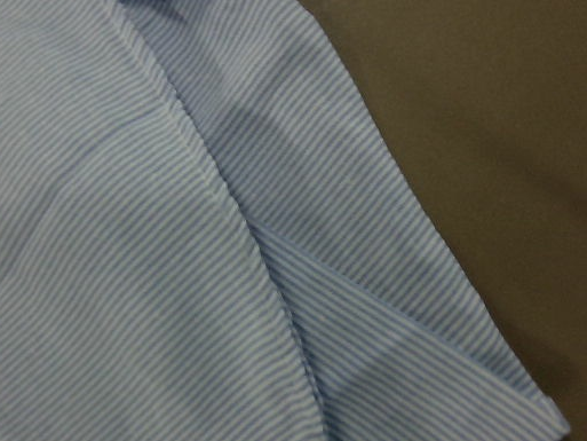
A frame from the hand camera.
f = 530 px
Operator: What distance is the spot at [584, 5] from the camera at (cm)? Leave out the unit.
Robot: 16.3
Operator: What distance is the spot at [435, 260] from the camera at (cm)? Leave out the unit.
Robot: 17.0
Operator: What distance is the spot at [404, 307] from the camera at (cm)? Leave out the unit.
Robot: 17.3
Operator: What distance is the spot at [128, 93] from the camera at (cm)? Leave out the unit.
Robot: 18.8
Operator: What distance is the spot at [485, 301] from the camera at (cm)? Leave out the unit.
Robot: 16.7
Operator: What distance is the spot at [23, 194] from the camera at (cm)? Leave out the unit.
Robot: 18.4
